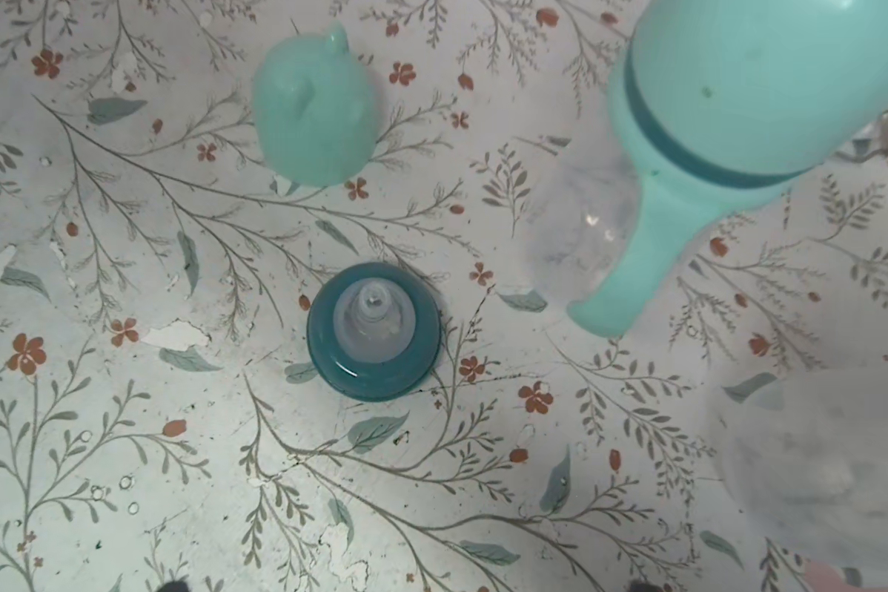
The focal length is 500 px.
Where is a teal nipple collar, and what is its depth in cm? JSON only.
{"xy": [371, 329], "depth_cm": 23.0}
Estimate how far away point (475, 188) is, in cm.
28.9
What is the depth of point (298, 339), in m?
0.259
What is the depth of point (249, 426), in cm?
24.6
